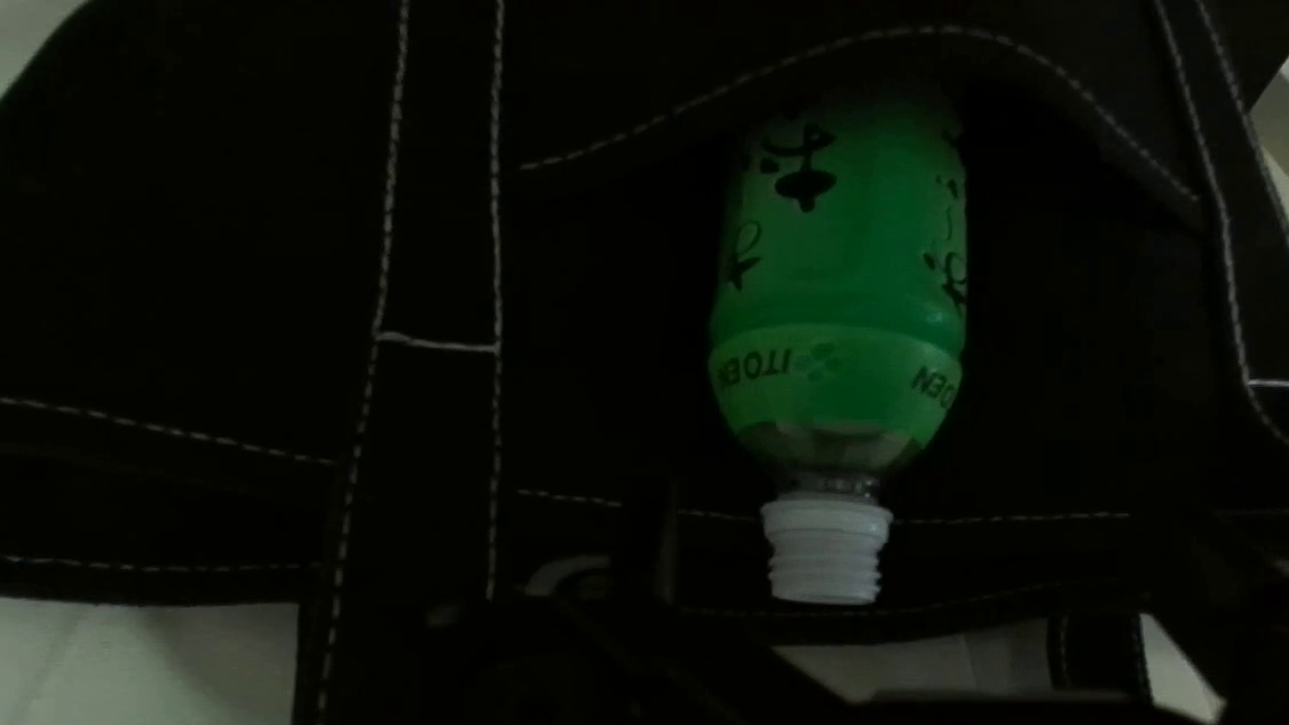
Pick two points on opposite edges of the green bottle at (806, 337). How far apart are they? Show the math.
Actual span ~ 5.8 cm
Endpoints: (708, 334), (966, 342)
Apparent span = sqrt((966 - 708)**2 + (342 - 334)**2) = 258 px
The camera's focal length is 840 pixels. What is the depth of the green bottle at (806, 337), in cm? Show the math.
Depth = focal length * actual span / apparent span = 840 * 5.8 / 258 = 18.9 cm
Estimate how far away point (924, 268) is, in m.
0.184
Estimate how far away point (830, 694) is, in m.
0.088
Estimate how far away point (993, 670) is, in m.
0.268
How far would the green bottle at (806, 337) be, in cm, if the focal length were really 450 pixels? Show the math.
Depth = focal length * actual span / apparent span = 450 * 5.8 / 258 = 10.1 cm
